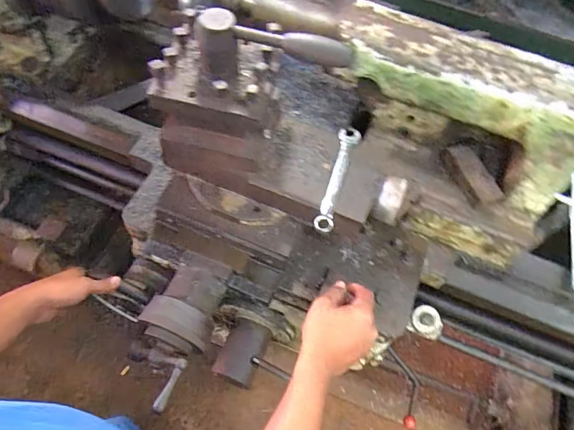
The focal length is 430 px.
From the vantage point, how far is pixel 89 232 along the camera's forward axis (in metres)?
1.20

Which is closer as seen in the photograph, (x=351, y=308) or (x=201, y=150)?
(x=351, y=308)

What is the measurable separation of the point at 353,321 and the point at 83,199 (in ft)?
3.08

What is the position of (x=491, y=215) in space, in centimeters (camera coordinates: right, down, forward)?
(33.9, 0.1, 70.8)

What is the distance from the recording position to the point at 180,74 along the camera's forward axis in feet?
1.81

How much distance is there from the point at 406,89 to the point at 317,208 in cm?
23.2

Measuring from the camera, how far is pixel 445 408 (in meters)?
1.29

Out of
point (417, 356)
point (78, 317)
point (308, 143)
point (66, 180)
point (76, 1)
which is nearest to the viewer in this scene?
point (308, 143)

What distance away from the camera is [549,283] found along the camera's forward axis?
0.72 metres

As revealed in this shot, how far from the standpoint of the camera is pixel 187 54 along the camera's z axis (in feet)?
1.84

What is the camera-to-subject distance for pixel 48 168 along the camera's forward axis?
1076 millimetres

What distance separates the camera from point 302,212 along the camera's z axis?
2.056 feet

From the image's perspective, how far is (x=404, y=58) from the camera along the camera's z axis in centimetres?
61.5

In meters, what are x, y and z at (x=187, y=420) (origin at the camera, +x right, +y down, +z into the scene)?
(-0.316, 0.658, 1.365)

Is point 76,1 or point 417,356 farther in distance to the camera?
point 417,356

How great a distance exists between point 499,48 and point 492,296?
396mm

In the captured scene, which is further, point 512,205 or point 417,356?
point 417,356

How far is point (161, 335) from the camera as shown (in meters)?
0.58

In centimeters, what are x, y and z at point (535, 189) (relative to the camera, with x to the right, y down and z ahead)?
(38.2, -3.9, 65.7)

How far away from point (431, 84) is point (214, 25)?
31.9 cm

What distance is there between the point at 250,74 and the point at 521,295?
57.0 cm

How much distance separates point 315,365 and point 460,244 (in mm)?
383

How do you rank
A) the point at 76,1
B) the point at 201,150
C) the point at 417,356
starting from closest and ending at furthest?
1. the point at 201,150
2. the point at 76,1
3. the point at 417,356
